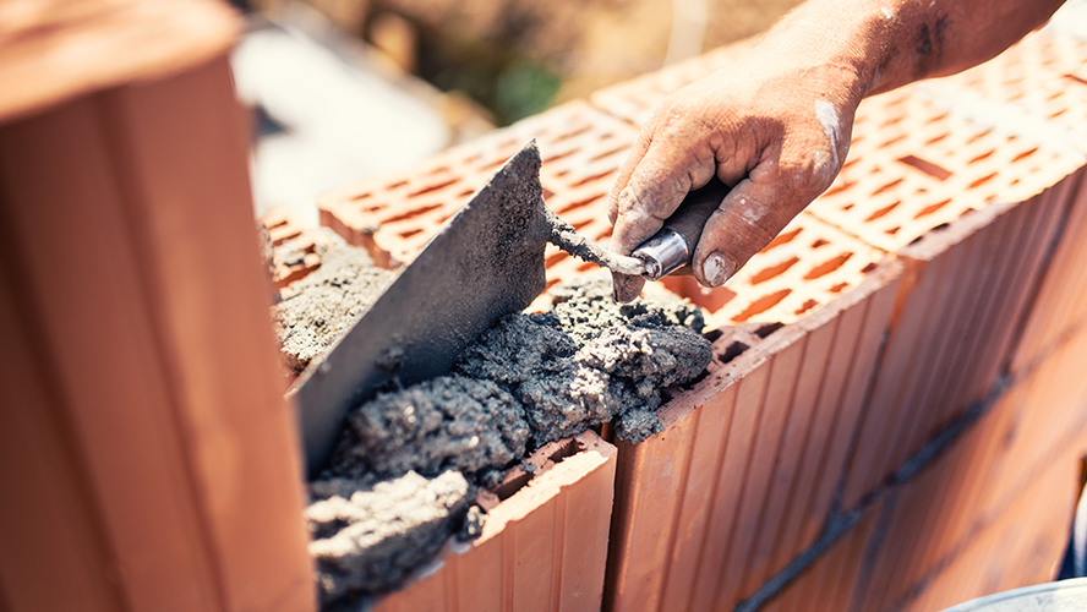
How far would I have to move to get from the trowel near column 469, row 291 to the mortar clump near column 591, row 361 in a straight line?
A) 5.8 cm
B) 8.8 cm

B

